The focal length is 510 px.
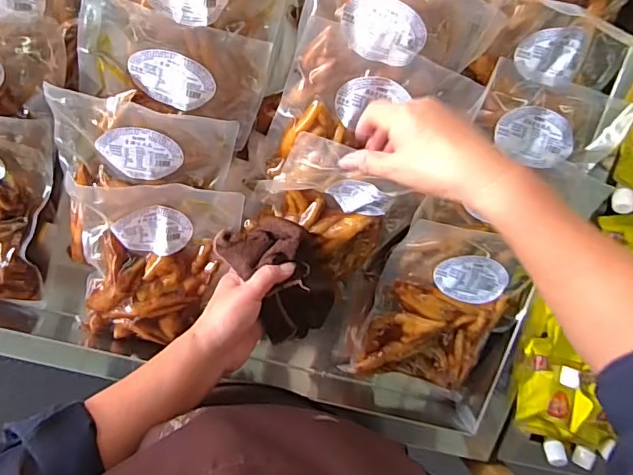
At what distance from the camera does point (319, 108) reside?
46.8cm

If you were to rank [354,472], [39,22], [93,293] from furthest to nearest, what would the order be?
1. [93,293]
2. [39,22]
3. [354,472]

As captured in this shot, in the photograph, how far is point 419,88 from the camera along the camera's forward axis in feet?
1.574

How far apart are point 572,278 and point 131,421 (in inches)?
13.26

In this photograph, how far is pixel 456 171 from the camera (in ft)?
1.250

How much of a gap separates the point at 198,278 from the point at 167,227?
0.076 metres

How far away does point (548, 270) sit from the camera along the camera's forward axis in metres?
0.372

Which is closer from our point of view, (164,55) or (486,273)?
(164,55)

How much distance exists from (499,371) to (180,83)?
491 millimetres

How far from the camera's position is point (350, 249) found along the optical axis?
558 millimetres

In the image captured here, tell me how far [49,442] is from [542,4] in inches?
21.32

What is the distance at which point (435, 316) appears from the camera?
1.955 ft

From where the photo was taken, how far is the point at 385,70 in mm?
479

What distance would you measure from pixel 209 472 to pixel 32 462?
0.167 metres

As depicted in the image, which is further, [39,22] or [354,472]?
[39,22]

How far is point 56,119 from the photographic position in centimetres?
46.6

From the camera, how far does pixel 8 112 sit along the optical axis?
1.481ft

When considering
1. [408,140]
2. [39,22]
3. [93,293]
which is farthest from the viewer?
[93,293]

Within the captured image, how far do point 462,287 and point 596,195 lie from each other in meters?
0.160

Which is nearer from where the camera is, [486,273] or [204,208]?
[204,208]

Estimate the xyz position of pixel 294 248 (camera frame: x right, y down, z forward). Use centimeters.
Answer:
(-2.3, 1.0, 50.3)

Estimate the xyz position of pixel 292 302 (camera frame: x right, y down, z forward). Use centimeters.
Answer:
(-2.6, 6.5, 52.5)

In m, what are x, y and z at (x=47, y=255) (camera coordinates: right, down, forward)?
(-0.339, 0.023, 0.614)
